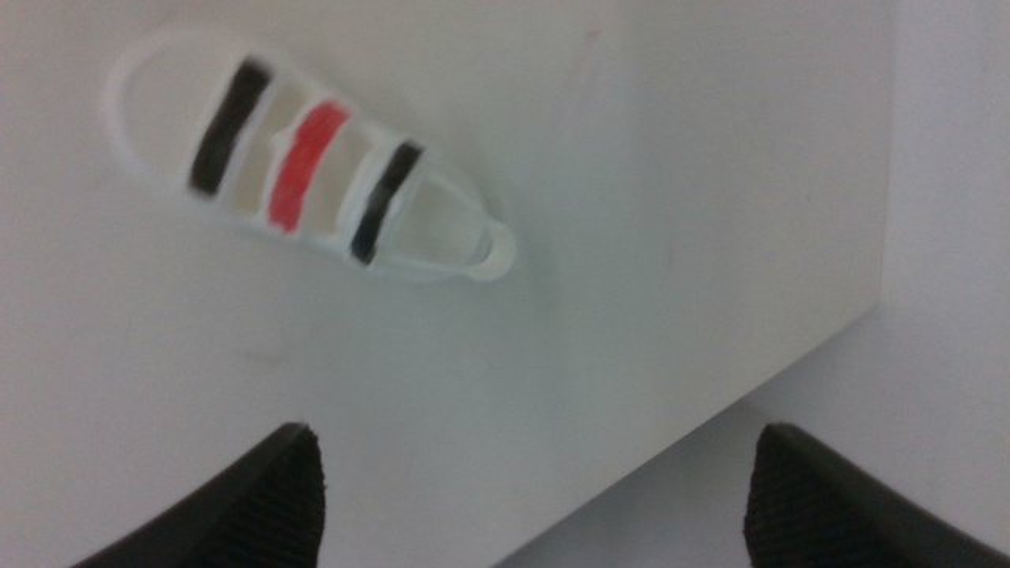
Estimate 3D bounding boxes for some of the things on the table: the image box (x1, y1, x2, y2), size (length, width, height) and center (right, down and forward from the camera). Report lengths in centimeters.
1. clear plastic bottle: [104, 30, 516, 281], [12.9, 4.9, 4.9], [-4.9, -3.2, 22.4] cm

